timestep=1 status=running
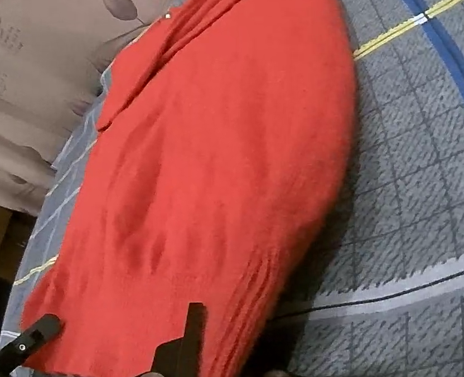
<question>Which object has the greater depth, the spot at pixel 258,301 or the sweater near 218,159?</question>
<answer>the sweater near 218,159</answer>
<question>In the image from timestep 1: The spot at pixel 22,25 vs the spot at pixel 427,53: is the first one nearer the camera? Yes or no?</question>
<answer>no</answer>
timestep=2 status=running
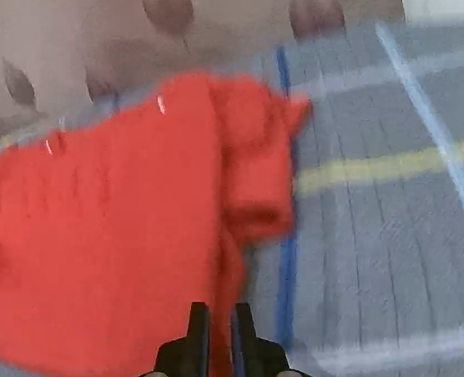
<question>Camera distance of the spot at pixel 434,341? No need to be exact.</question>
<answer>5 inches</answer>
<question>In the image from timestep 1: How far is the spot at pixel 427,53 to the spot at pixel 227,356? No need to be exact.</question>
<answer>5 inches</answer>
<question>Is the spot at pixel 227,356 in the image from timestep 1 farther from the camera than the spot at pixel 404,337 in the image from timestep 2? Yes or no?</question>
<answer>no</answer>
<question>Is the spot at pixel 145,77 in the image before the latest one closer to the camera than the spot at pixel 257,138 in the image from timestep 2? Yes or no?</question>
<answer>no</answer>
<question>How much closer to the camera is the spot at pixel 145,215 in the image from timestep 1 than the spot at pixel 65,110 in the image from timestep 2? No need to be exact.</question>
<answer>10 inches</answer>
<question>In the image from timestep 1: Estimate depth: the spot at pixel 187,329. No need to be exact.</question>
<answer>4 inches</answer>
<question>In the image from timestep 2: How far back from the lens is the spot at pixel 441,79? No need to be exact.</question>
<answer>9 inches</answer>
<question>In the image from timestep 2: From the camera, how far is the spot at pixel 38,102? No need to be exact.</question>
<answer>18 inches</answer>
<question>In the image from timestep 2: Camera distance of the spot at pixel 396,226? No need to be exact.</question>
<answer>7 inches</answer>
